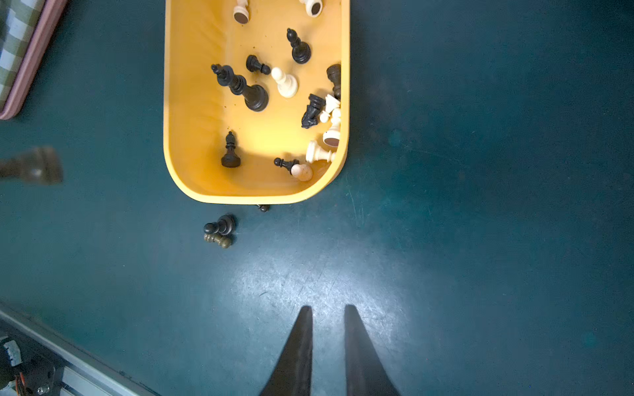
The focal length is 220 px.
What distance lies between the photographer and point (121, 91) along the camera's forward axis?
0.311 metres

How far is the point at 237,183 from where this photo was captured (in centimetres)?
24.0

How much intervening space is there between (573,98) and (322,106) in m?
0.209

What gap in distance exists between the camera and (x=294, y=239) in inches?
9.42

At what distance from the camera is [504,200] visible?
19.1 centimetres

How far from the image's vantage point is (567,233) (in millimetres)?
180

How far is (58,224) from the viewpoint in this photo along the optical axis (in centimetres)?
33.5

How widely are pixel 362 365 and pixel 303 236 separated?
175 mm

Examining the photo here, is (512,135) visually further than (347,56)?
Yes

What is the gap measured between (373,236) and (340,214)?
0.038 meters

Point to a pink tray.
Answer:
(34, 58)

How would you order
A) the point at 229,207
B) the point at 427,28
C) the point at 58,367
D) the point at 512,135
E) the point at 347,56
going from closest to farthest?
the point at 347,56 < the point at 512,135 < the point at 427,28 < the point at 229,207 < the point at 58,367

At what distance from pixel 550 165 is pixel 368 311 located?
0.646ft

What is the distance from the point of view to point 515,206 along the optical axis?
0.189m

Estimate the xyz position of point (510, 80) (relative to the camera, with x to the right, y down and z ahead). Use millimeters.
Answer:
(166, -93, 193)

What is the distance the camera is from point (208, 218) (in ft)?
0.880

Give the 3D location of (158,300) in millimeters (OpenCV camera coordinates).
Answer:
(-207, 126, 284)

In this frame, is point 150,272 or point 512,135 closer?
point 512,135
